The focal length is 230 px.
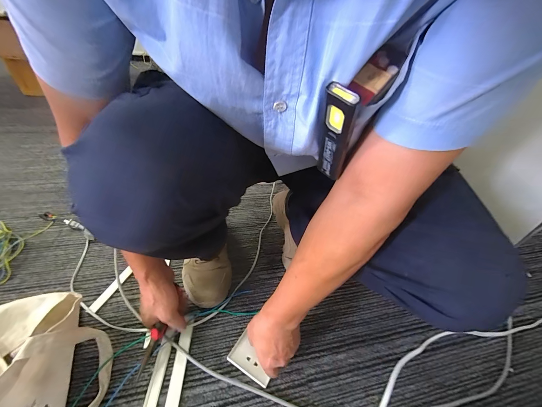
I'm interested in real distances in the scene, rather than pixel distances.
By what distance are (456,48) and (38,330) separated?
0.599 meters

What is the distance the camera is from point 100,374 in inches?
15.84

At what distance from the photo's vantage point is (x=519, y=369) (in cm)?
47.9

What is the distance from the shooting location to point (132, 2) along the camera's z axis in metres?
0.175

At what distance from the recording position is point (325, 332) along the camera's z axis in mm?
506

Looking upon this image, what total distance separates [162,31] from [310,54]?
12.4 centimetres

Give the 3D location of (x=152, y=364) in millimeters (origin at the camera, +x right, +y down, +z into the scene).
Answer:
(-219, 299, 433)

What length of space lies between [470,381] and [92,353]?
73.2cm

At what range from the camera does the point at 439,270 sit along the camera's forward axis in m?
0.235

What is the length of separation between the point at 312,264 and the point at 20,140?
58.66 inches

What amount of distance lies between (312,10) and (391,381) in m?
0.522

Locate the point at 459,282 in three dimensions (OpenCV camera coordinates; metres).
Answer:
(0.183, 0.077, 0.227)

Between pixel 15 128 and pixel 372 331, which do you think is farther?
pixel 15 128

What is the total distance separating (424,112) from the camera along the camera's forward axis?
163mm

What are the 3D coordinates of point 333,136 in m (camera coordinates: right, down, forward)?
(0.052, -0.056, 0.196)

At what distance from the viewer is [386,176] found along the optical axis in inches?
7.86

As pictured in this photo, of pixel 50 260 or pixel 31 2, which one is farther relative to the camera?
pixel 50 260

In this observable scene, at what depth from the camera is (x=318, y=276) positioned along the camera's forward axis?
272 millimetres

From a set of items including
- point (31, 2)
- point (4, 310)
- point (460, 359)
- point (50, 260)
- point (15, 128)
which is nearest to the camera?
point (31, 2)

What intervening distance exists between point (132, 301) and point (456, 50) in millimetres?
645

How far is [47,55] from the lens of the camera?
8.25 inches

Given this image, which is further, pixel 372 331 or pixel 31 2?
pixel 372 331

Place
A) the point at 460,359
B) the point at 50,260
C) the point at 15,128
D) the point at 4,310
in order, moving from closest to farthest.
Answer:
the point at 4,310, the point at 460,359, the point at 50,260, the point at 15,128
